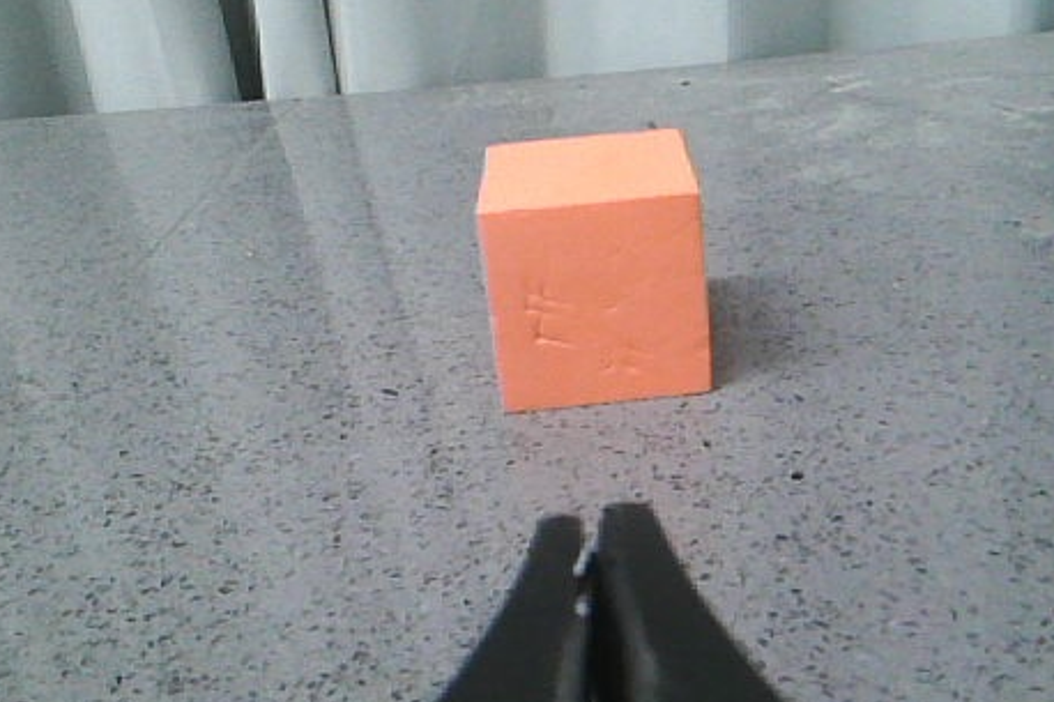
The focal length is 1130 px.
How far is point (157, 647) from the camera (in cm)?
24.5
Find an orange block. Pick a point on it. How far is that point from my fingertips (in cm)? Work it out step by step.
Where the fingertips would meet: at (620, 597), depth ≈ 11.7 cm
Orange block: at (590, 219), depth ≈ 29.7 cm
Ahead = object depth - fingertip depth = 29.7 - 11.7 = 18.0 cm
Right of the fingertips ≈ -0.3 cm
Down from the fingertips ≈ -4.9 cm
Straight-line distance = sqrt(ahead^2 + right^2 + down^2) = sqrt(18.0^2 + (-0.3)^2 + (-4.9)^2) = 18.7 cm
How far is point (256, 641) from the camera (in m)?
0.244
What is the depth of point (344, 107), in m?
0.644
